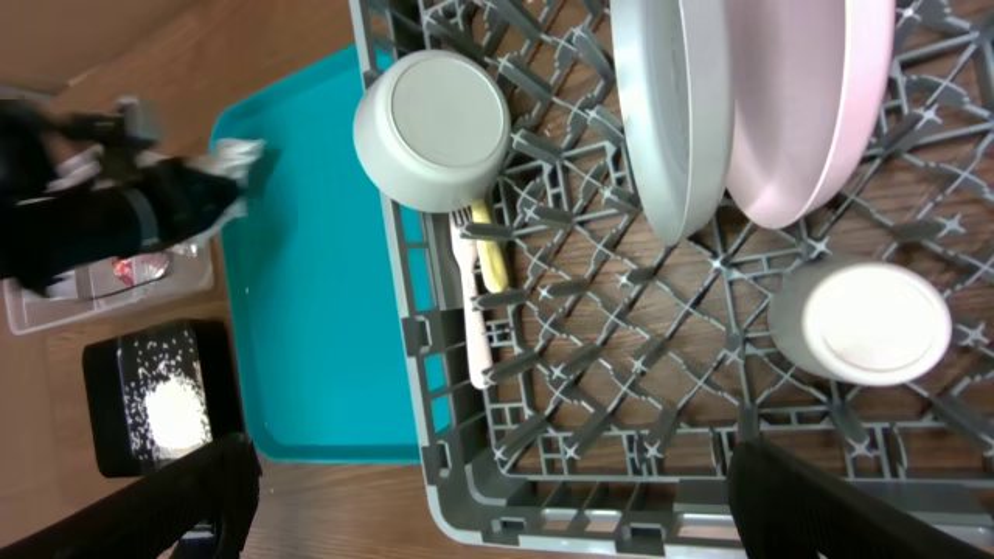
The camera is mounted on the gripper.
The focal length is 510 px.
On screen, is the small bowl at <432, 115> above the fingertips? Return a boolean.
true
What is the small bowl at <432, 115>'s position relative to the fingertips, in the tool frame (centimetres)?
left by 4.3 centimetres, up by 2.8 centimetres, forward by 28.7 centimetres
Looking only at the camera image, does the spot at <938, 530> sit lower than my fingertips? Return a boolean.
true
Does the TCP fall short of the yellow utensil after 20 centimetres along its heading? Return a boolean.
true
